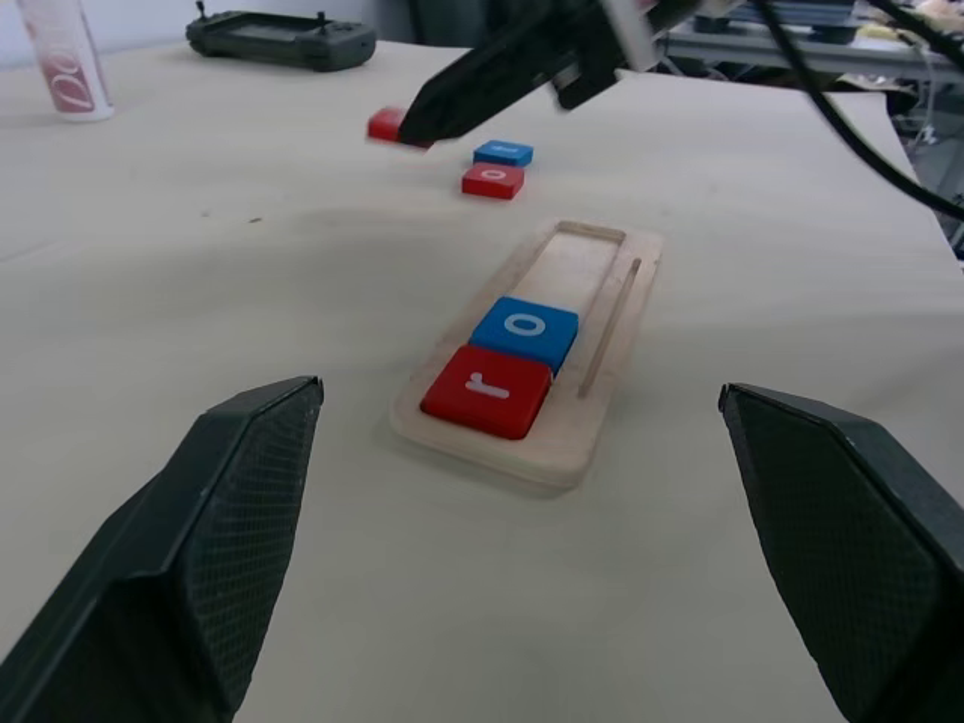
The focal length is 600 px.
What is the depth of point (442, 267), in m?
0.278
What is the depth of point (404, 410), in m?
0.190
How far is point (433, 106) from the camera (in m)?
0.259
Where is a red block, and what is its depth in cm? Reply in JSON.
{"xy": [493, 179], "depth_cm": 34.5}
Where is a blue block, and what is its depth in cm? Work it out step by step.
Pixel: (502, 151)
Opposite edges: (474, 149), (533, 157)
Size in pixels = sqrt((533 - 474)**2 + (157 - 149)**2) = 60 px
Physical size ~ 3.7 cm
Distance from the camera = focal length * physical size / size in pixels = 600 * 3.7 / 60 = 37.0 cm
